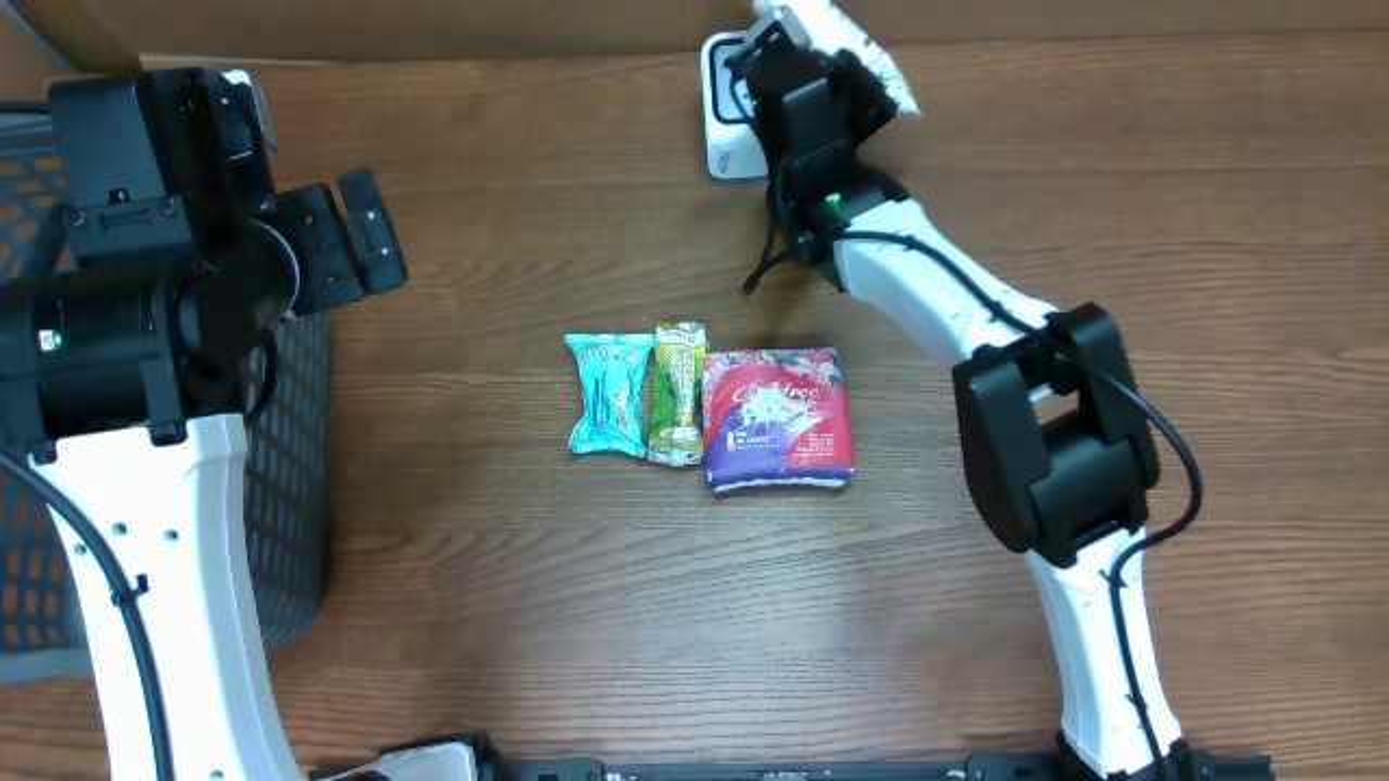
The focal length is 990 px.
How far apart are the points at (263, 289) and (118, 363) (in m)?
0.108
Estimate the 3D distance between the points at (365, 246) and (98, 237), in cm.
16.4
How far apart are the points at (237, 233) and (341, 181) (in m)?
0.089
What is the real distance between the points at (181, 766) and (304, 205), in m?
0.289
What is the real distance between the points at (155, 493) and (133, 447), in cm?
1.8
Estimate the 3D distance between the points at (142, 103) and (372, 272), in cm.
17.7
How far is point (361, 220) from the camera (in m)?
0.553
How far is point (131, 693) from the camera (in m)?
0.365
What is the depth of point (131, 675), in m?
0.364
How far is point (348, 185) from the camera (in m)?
0.554
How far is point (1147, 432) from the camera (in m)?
0.560
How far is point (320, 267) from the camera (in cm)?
53.9
